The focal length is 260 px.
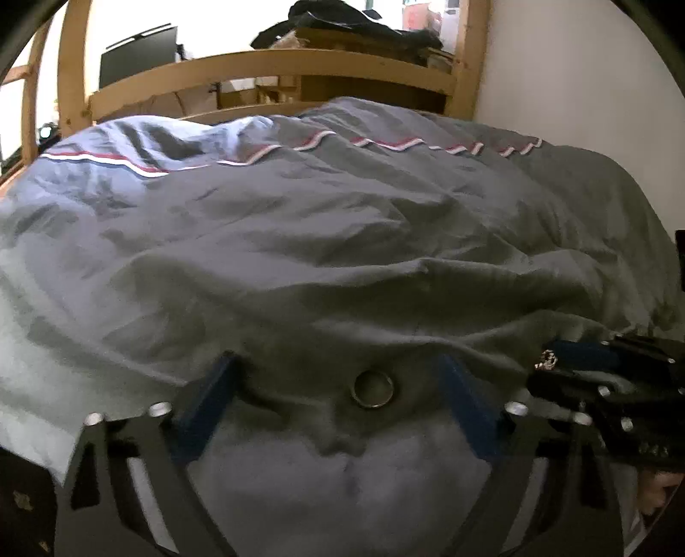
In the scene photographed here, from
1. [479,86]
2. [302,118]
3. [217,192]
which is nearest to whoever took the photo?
[217,192]

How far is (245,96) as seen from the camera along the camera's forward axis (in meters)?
1.262

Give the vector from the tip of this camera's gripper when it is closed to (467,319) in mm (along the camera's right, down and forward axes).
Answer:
(72, -15, 6)

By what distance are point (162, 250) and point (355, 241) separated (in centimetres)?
11.5

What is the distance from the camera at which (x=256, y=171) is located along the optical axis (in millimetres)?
240

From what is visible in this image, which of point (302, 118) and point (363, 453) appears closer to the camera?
point (363, 453)

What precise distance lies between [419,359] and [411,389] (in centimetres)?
1.5

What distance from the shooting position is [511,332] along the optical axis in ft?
0.438

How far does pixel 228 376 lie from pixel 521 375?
0.157 m

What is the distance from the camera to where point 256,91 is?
4.220 feet

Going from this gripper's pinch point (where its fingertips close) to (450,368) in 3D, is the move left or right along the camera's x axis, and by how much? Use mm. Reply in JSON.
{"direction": "right", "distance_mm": 48}

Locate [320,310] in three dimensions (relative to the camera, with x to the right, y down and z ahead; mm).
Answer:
(-9, 11, 117)

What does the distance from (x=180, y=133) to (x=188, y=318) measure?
0.323m

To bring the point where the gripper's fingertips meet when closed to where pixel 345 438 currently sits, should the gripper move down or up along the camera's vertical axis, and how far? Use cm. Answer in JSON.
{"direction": "down", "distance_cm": 3.1}

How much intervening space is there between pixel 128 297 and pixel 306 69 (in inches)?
24.04

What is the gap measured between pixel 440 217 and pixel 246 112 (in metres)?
0.530

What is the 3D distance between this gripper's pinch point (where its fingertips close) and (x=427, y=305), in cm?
5.2

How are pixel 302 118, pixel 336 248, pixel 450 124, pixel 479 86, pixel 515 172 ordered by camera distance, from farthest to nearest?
1. pixel 479 86
2. pixel 450 124
3. pixel 302 118
4. pixel 515 172
5. pixel 336 248

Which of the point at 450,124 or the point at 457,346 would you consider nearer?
the point at 457,346

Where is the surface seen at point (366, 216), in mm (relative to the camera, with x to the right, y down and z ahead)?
(18, -46, 174)

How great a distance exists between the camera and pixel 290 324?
0.114 meters

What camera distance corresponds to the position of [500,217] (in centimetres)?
21.6

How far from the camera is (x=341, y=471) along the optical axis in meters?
0.089

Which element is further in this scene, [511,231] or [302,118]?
[302,118]

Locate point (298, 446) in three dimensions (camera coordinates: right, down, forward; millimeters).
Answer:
(-17, 67, 94)

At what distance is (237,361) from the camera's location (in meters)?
0.109

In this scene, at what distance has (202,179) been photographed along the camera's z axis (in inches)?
8.98
